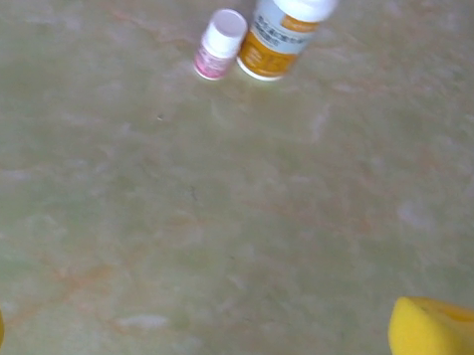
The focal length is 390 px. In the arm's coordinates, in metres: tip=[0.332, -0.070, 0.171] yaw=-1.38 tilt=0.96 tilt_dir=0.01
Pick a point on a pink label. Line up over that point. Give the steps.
Pink label: pixel (214, 64)
Where the gripper would land: (132, 322)
Gap right in the picture ≈ 0.046 m
Gap up in the picture ≈ 0.181 m
Picture right, in the arm's axes = (cos(yaw), sin(yaw)) = (cos(-1.38), sin(-1.38)) = (0.190, -0.982)
Picture up, in the arm's axes = (-sin(yaw), cos(yaw)) = (0.982, 0.190)
Move = gap right · picture right + gap up · picture up = 0.046 · (0.190, -0.982) + 0.181 · (0.982, 0.190) = (0.186, -0.011) m
Goal = tip + move = (0.332, -0.070) + (0.186, -0.011) = (0.518, -0.081) m
Distance to move = √(0.186² + (-0.011)²) = 0.186 m
Lined up to begin with (within 0.02 m)? 0.186 ≥ 0.02, so no
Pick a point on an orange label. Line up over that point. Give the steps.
Orange label: pixel (271, 57)
Where the gripper would land: (132, 322)
Gap right in the picture ≈ 0.087 m
Gap up in the picture ≈ 0.187 m
Picture right, in the arm's axes = (cos(yaw), sin(yaw)) = (cos(-1.38), sin(-1.38)) = (0.190, -0.982)
Picture up, in the arm's axes = (-sin(yaw), cos(yaw)) = (0.982, 0.190)
Move = gap right · picture right + gap up · picture up = 0.087 · (0.190, -0.982) + 0.187 · (0.982, 0.190) = (0.200, -0.050) m
Goal = tip + move = (0.332, -0.070) + (0.200, -0.050) = (0.532, -0.120) m
Distance to move = √(0.200² + (-0.050)²) = 0.206 m
Lined up to begin with (within 0.02 m)? 0.206 ≥ 0.02, so no
